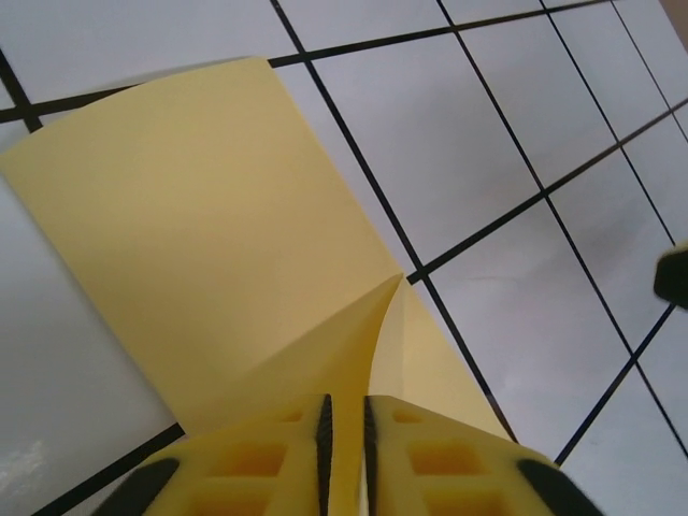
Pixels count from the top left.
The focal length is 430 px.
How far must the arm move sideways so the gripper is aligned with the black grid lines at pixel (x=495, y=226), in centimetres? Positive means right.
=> 7.0
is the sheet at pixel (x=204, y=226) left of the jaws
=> Yes
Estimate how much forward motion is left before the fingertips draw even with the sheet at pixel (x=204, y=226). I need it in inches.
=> 2.3
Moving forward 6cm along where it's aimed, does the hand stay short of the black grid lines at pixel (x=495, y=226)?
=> Yes
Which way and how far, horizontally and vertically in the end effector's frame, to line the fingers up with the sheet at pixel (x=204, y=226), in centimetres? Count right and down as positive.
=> -4.6, -2.2
